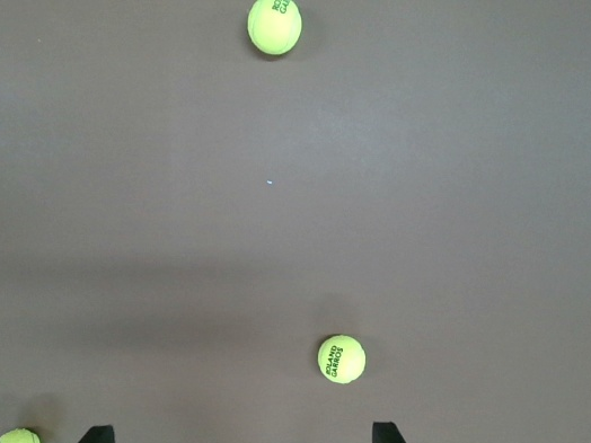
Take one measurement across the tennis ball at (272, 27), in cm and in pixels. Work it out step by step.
True span ≈ 6.5 cm
Endpoints: (248, 27), (300, 27)
Span in pixels = 300 - 248 = 52 px
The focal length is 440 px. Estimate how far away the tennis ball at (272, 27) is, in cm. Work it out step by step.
Distance = focal length * true span / span in pixels = 440 * 6.5 / 52 = 55.0 cm
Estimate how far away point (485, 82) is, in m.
0.598
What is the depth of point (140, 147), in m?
0.614
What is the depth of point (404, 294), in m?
0.655
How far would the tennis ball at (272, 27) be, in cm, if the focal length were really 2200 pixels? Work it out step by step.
Distance = focal length * true span / span in pixels = 2200 * 6.5 / 52 = 275.0 cm
